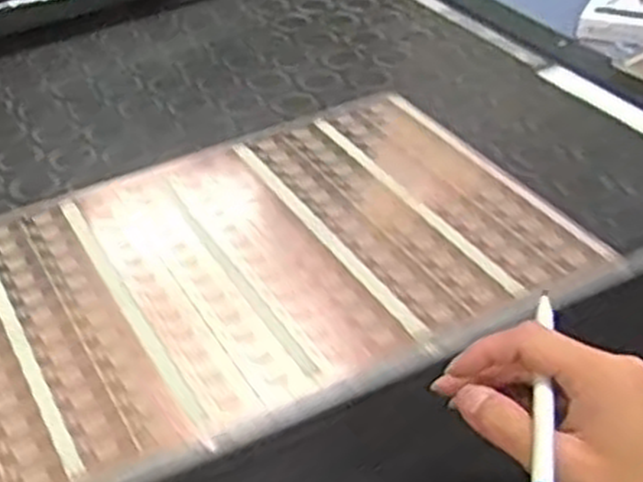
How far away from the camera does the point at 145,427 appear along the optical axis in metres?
0.54

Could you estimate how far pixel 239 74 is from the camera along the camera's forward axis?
907 millimetres

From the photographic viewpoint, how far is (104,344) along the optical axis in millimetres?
604

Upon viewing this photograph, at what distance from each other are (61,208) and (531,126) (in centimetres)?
42.9

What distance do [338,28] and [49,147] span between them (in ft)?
1.17

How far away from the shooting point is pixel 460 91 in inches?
34.44

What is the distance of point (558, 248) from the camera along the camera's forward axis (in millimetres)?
687

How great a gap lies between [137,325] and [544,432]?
1.037ft

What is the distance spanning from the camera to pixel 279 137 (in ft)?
2.67

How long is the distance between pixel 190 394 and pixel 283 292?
0.12 m

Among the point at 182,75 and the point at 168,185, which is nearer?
the point at 168,185

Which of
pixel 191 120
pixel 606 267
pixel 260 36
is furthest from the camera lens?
pixel 260 36

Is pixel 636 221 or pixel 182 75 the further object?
pixel 182 75

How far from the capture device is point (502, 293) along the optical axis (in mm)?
650

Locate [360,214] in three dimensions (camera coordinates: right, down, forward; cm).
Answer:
(2.9, -2.1, 71.9)

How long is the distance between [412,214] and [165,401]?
10.46 inches

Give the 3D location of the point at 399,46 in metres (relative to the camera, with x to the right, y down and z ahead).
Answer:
(0.078, -0.203, 0.950)

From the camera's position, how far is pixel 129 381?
576 millimetres

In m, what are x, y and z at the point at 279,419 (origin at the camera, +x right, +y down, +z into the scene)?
(-0.028, 0.115, 0.554)

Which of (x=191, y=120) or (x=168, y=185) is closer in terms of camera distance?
(x=168, y=185)

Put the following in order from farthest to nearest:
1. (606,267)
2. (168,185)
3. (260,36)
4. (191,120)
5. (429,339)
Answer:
(260,36), (191,120), (168,185), (606,267), (429,339)

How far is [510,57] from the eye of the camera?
0.93 m

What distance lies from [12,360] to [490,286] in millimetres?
350
